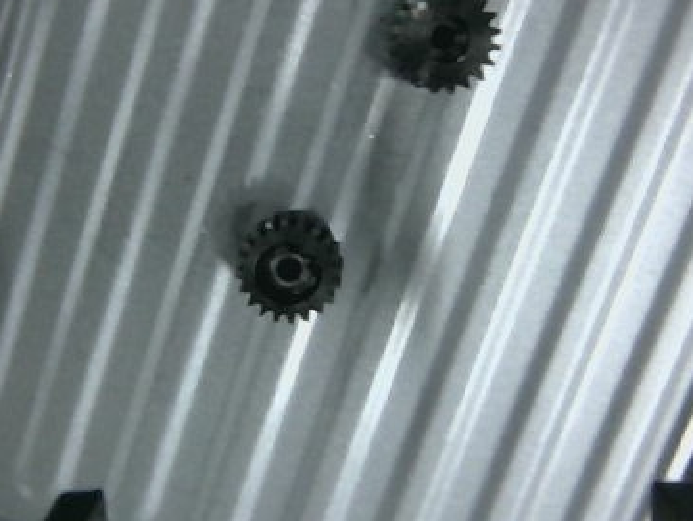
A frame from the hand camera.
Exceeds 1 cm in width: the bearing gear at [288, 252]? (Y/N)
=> Y
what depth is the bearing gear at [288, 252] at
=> Around 0.180 m.
